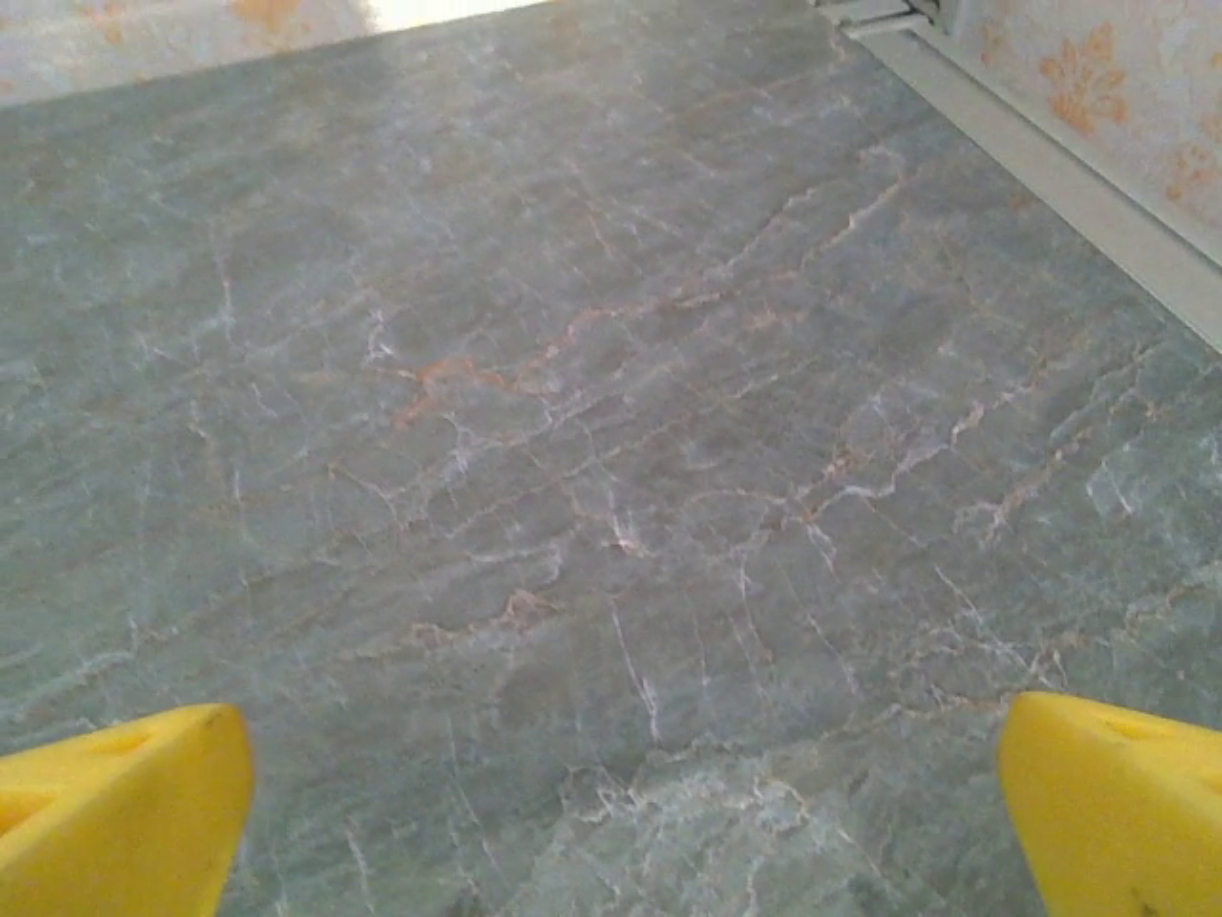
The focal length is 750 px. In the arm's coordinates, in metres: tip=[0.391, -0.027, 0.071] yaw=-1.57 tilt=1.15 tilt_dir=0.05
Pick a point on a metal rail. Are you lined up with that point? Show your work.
Metal rail: pixel (1041, 144)
Spot straight below the gripper: (651, 843)
Offset right in the image ≈ 0.164 m
Offset up in the image ≈ 0.258 m
Image right, in the arm's axes = (cos(yaw), sin(yaw)) = (cos(-1.57), sin(-1.57)) = (0.001, -1.000)
Image up, in the arm's axes = (-sin(yaw), cos(yaw)) = (1.000, 0.001)
Move = offset right × image right + offset up × image up = 0.164 × (0.001, -1.000) + 0.258 × (1.000, 0.001) = (0.258, -0.164) m
Target = tip + move = (0.391, -0.027) + (0.258, -0.164) = (0.649, -0.191) m
Length of the move = √(0.258² + (-0.164)²) = 0.306 m
Lined up (within 0.02 m)? 0.306 ≥ 0.02, so no
